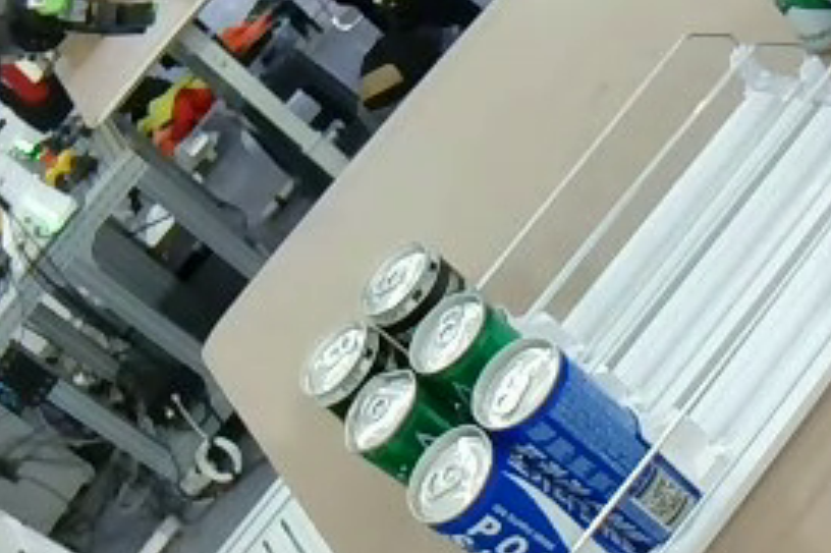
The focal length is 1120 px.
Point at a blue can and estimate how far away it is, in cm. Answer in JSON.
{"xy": [572, 438], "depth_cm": 51.9}
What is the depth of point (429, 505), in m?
0.517
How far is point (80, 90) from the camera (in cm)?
261.1
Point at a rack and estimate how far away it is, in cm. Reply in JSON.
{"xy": [750, 255], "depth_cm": 68.0}
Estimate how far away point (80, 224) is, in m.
2.444
